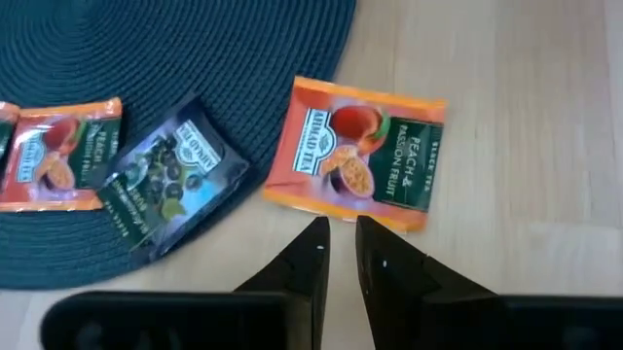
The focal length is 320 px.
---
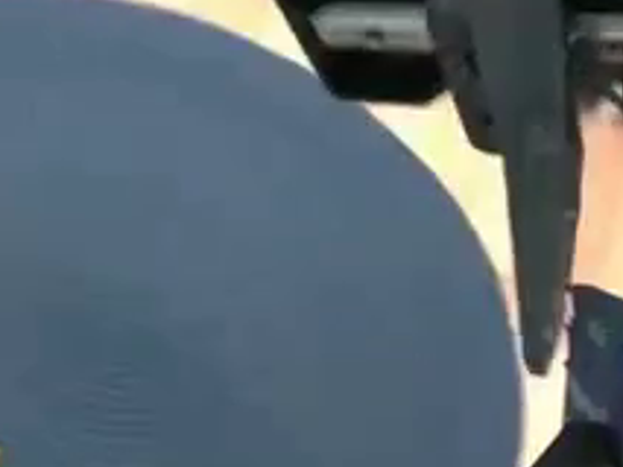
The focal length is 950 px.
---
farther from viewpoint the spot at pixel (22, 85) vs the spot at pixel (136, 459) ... spot at pixel (22, 85)
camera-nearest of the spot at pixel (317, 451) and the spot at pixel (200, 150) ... spot at pixel (317, 451)
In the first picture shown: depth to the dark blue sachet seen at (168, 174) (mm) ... 166
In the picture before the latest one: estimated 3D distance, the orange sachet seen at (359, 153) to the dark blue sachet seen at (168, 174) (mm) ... 100
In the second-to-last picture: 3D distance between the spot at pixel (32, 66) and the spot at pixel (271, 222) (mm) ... 209
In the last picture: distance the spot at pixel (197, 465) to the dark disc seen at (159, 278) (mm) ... 90
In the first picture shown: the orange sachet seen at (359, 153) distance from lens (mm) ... 151
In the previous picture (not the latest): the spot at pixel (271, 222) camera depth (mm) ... 156
